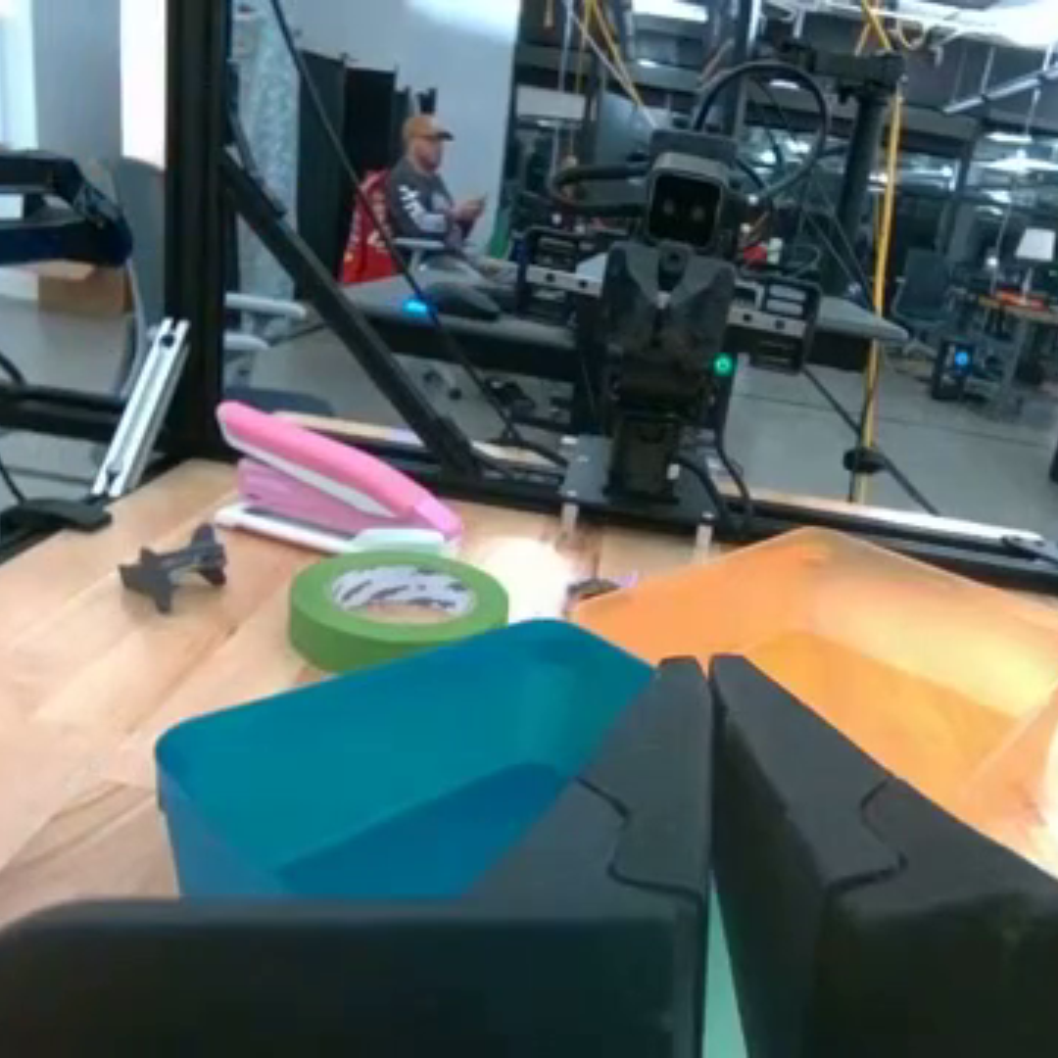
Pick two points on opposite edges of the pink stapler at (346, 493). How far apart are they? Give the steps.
Physical span: about 15.4 cm
Endpoints: (238, 467), (461, 521)
Apparent span = sqrt((461 - 238)^2 + (521 - 467)^2) = 229 px
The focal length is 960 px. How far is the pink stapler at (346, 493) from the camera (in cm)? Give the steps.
Distance = focal length * physical span / apparent span = 960 * 15.4 / 229 = 64.6 cm
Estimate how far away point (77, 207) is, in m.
0.913
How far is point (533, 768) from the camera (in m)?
0.425
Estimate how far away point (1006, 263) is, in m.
4.668
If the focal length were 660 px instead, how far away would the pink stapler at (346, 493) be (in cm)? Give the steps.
Distance = focal length * physical span / apparent span = 660 * 15.4 / 229 = 44.4 cm
